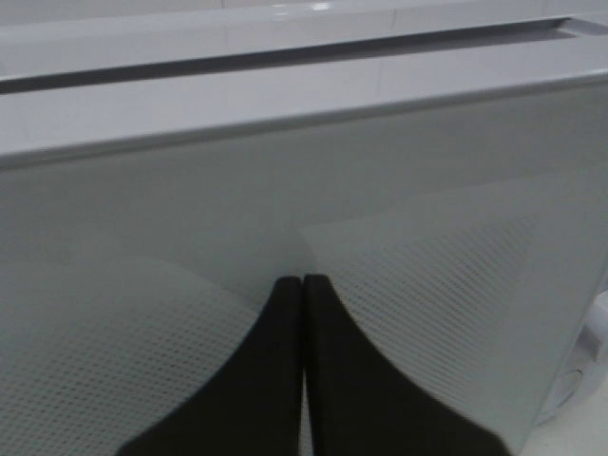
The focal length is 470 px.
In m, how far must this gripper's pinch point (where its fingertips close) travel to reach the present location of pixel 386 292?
0.030

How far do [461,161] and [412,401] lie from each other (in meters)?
0.073

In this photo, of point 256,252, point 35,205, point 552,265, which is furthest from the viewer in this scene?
point 552,265

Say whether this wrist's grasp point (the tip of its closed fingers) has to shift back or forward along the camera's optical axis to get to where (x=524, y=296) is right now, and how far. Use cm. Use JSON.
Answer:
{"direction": "forward", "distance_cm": 4.2}

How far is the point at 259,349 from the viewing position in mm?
84

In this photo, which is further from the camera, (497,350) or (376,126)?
(497,350)

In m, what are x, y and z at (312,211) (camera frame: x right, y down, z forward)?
(0.002, 0.001, 0.115)

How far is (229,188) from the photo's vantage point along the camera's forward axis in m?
0.104

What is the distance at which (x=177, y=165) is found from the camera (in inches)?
3.84

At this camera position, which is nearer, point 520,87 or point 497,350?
point 520,87

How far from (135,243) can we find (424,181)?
0.072 m

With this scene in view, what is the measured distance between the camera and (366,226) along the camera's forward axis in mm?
123

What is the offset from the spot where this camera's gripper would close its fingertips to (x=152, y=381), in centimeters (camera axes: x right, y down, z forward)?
(-3.9, 1.4, 0.2)

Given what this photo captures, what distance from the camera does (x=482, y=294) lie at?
15.3 centimetres

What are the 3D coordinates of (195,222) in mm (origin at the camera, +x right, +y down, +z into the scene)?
(-24, 3, 105)

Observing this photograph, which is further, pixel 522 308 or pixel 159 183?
pixel 522 308

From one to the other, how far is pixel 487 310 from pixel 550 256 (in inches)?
1.06

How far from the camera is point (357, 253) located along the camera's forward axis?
12.6 centimetres

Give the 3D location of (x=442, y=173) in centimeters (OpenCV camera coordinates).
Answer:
(3.6, -0.9, 12.2)

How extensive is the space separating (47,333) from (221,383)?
2.15 inches

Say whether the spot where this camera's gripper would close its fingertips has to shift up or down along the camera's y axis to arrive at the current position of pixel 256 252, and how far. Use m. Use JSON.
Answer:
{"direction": "up", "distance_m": 0.021}

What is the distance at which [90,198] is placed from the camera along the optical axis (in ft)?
0.311

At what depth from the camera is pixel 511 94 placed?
0.117 m

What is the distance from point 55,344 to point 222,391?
5.7cm

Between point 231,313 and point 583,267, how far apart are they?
12.6 centimetres

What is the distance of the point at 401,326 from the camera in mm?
147

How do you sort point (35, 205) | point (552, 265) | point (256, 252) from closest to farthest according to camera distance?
point (35, 205) → point (256, 252) → point (552, 265)
